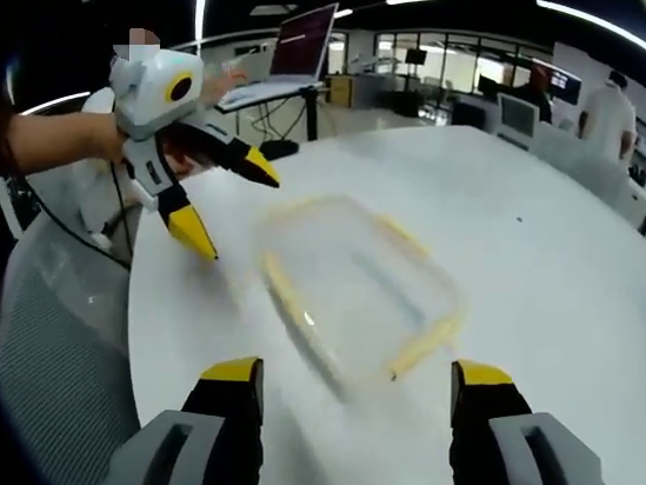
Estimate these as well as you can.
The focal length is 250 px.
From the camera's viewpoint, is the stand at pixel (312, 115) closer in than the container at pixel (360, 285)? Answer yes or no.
no
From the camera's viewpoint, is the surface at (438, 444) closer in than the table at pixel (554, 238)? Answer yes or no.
yes
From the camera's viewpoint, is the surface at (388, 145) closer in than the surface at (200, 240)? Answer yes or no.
no
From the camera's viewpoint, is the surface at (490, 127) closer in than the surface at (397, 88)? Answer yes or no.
yes
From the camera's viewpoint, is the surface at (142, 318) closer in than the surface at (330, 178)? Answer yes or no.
yes
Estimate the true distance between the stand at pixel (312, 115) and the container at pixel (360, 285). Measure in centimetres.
72.3
